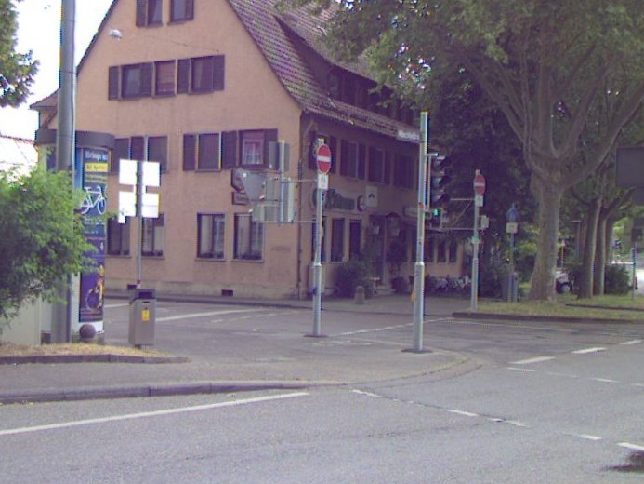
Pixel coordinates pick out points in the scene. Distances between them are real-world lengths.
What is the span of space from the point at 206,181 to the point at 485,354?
2024 cm

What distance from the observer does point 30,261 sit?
11.4m

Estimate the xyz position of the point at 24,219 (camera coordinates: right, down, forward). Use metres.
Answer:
(-3.85, -0.29, 11.47)

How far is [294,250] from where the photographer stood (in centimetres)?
3273

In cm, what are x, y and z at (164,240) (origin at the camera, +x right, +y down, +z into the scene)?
(-610, -4, 3491)

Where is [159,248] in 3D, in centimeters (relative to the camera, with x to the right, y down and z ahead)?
(-637, 27, 3504)

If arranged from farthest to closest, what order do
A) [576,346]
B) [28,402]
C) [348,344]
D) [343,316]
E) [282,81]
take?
[282,81] > [343,316] > [576,346] > [348,344] > [28,402]

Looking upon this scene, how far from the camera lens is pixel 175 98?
114ft

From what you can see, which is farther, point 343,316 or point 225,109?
point 225,109

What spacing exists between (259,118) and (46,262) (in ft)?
71.4

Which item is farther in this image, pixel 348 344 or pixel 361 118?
pixel 361 118

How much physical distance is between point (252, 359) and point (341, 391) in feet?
8.30

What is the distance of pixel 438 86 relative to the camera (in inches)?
1454

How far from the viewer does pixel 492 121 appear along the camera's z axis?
37.5 m

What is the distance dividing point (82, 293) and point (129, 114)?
1904 cm

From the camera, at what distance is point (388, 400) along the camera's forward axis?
9.98 metres

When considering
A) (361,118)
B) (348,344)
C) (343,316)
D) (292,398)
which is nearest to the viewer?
(292,398)

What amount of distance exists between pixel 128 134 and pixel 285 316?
15.2 metres

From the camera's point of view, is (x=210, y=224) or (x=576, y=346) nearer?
(x=576, y=346)

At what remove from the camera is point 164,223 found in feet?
115

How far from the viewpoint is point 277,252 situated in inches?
1292

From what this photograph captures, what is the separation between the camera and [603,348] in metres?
17.3

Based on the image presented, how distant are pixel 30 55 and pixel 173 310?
531 inches
